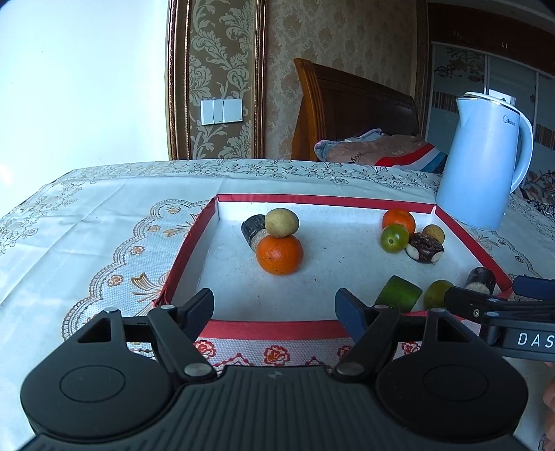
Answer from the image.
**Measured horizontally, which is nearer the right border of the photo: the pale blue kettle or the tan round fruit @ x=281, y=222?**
the pale blue kettle

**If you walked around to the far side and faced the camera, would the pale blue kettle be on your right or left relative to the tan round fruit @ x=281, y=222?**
left

